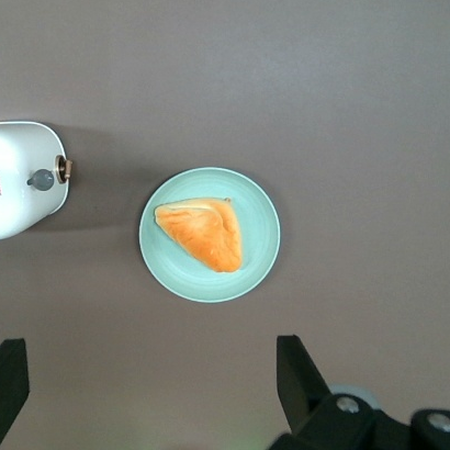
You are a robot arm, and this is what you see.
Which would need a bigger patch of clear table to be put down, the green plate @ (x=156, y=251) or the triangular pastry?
the green plate
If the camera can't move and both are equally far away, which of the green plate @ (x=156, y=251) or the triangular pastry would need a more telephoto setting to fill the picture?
the triangular pastry
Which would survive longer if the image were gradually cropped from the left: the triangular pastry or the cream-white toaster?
the triangular pastry
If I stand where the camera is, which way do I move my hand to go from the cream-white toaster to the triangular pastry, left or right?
right
